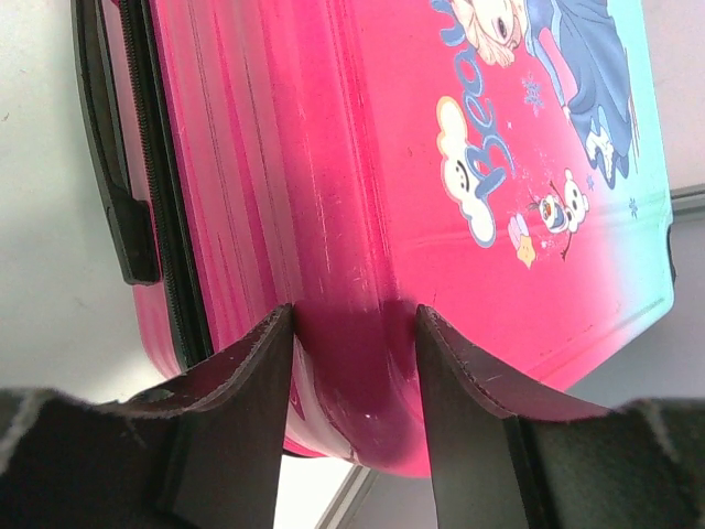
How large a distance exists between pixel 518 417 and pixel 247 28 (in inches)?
5.47

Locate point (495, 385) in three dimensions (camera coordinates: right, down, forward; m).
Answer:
(0.027, 0.023, 0.080)

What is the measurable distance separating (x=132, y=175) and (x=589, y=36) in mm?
293

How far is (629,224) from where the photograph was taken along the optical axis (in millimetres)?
291

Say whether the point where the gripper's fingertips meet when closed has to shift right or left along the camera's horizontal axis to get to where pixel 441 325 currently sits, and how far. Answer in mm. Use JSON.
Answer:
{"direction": "right", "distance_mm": 26}

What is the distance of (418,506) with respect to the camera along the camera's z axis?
423mm

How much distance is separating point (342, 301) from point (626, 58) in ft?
1.041

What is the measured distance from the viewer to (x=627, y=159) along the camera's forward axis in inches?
11.68

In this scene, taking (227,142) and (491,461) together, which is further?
(227,142)

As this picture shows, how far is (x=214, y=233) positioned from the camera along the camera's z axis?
0.170 m

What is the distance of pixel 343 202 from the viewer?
0.446 feet

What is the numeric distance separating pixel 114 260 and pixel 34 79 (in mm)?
128

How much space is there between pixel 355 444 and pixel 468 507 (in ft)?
0.227

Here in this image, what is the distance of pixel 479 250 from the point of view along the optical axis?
0.586ft

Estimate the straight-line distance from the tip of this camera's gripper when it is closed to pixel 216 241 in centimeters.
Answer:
6.2

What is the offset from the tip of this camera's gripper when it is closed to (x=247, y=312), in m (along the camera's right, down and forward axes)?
(-0.039, 0.002, 0.013)

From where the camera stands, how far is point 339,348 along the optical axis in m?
0.138

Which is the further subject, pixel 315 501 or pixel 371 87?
pixel 315 501

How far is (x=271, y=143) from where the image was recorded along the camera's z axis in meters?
0.140

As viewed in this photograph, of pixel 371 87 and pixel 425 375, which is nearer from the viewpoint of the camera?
pixel 425 375

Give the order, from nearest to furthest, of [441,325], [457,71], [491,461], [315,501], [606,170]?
[491,461] < [441,325] < [457,71] < [606,170] < [315,501]

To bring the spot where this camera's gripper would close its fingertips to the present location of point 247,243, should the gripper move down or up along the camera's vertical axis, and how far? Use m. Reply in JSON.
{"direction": "up", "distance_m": 0.024}

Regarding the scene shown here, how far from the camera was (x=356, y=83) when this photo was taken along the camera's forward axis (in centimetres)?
14.3

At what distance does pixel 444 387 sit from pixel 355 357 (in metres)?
0.046

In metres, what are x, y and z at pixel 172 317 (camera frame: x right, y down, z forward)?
(-0.082, 0.026, 0.195)

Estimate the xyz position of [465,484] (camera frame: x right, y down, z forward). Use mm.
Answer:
(21, 41, 78)

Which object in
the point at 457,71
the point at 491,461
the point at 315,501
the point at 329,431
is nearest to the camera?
the point at 491,461
